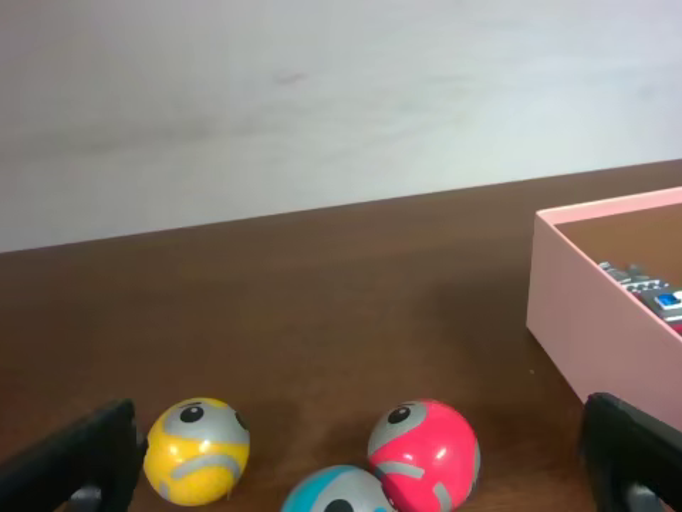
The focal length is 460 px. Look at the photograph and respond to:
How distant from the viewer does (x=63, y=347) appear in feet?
1.427

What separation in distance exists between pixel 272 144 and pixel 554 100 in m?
0.367

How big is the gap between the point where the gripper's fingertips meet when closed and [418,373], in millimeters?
257

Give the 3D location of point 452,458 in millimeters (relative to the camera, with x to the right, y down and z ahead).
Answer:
(55, 99, 222)

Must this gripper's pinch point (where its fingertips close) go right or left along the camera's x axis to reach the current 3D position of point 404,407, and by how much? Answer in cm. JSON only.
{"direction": "right", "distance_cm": 3.0}

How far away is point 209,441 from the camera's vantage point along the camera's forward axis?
0.249 meters

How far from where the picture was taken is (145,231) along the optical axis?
64.2 centimetres

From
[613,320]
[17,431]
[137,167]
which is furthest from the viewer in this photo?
[137,167]

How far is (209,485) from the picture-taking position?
25.0cm

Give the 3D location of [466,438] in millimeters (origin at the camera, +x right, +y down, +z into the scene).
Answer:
(65, 93, 232)

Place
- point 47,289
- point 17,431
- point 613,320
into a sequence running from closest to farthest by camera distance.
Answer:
point 613,320 < point 17,431 < point 47,289

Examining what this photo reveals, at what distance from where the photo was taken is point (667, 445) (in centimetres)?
6.7

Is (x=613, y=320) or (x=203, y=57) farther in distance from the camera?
(x=203, y=57)

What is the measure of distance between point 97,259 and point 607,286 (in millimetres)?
565

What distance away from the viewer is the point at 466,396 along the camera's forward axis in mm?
314

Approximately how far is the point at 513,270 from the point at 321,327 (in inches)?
7.57

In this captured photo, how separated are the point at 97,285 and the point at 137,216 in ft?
0.425

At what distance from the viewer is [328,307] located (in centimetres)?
43.0

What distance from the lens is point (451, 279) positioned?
44.1cm

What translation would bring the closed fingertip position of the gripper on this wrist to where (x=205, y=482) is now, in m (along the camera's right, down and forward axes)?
(-0.076, 0.087, 0.153)

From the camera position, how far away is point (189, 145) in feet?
1.932

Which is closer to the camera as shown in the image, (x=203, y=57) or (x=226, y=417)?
(x=226, y=417)

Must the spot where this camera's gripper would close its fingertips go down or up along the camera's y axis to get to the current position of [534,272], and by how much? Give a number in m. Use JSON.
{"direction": "up", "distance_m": 0.022}

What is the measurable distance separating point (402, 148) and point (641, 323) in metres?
0.415

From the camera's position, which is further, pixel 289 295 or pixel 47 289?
pixel 47 289

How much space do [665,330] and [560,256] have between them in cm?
9.4

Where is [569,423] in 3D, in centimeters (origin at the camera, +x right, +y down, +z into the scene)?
(14.4, 10.6, 28.2)
